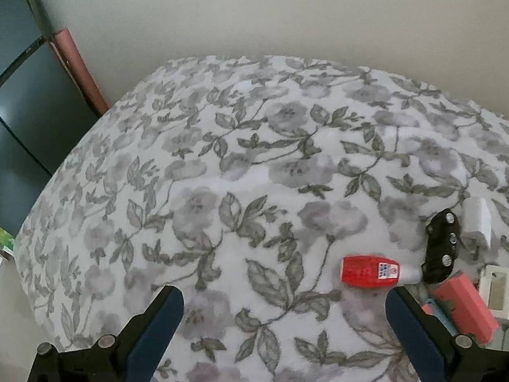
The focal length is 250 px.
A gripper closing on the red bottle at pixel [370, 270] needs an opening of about 2.6 cm.
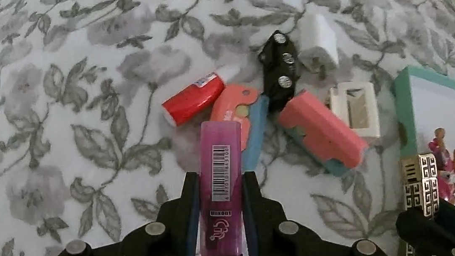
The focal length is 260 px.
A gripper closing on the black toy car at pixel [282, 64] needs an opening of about 3.1 cm.
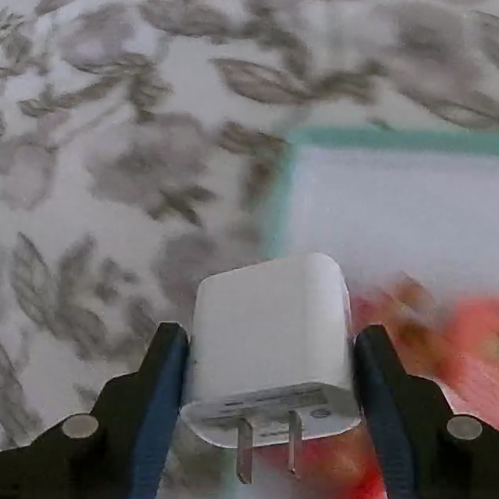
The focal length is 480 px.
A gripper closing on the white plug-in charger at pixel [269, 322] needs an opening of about 3.8 cm.
